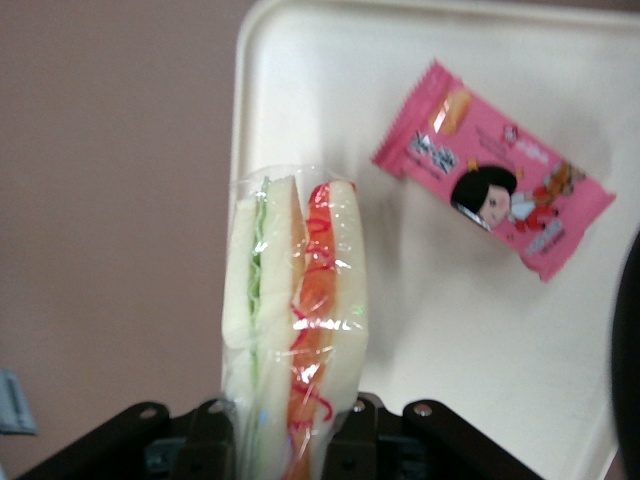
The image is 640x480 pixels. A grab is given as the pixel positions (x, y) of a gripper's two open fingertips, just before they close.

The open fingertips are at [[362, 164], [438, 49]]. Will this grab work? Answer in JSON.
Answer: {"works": false, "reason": "off_balance"}

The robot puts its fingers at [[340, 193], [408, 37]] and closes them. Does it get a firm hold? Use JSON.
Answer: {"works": false, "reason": "slips"}

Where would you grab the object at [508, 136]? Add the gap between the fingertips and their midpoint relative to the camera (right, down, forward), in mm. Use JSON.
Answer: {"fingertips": [[446, 223], [533, 116]], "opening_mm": 71, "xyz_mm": [90, -37, 210]}

